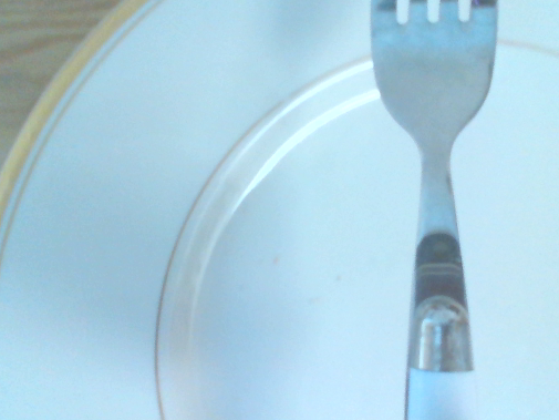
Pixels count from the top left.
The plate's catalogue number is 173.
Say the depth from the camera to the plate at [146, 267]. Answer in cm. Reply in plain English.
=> Approximately 17 cm.
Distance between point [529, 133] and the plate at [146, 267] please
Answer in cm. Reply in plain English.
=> Straight line: 11 cm.
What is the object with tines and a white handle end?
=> It is a fork.
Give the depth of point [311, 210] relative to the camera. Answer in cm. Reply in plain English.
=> It's roughly 18 cm from the lens.
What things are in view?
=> A fork and a white plate with gold trim on a brown wood-look surface.
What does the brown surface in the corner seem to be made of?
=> Wood, or something wood-like.
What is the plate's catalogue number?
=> The plate's catalogue number is 173.
